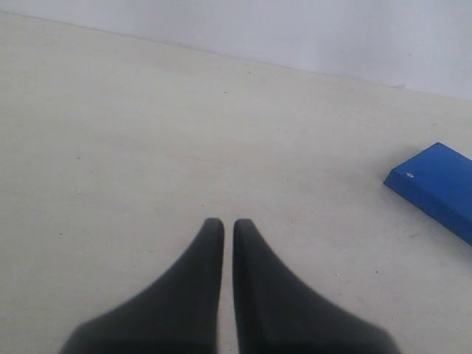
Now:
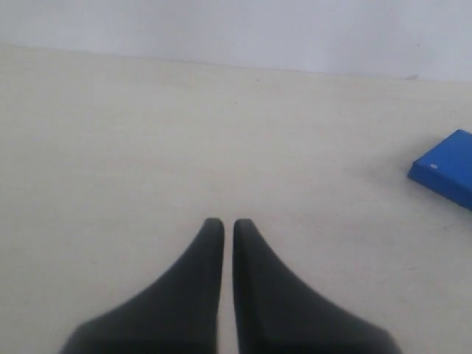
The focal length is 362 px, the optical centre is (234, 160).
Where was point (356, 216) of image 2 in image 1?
[331, 216]
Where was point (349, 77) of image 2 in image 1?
[339, 78]
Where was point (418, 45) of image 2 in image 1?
[409, 55]
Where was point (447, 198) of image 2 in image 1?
[418, 208]
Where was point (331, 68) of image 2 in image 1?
[323, 68]
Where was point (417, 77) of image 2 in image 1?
[404, 86]
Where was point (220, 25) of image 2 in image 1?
[218, 10]
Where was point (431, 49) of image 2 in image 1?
[421, 60]
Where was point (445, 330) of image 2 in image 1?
[402, 333]
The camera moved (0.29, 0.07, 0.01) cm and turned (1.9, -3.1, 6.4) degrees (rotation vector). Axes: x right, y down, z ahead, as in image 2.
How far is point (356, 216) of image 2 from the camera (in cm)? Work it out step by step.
In image 1: (331, 216)
Lens distortion: small
Without the rotation = (331, 216) rotated by (-1.9, 3.1, -6.4) degrees = (359, 217)
Parallax in x = 359 - 356 = 3 px, too small to triangulate
Depth ~ 35.9 cm
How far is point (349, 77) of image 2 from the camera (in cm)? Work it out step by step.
In image 1: (339, 78)
Lens distortion: small
Without the rotation = (339, 78) rotated by (-1.9, 3.1, -6.4) degrees = (350, 77)
Parallax in x = 350 - 349 = 1 px, too small to triangulate
Depth ~ 64.0 cm
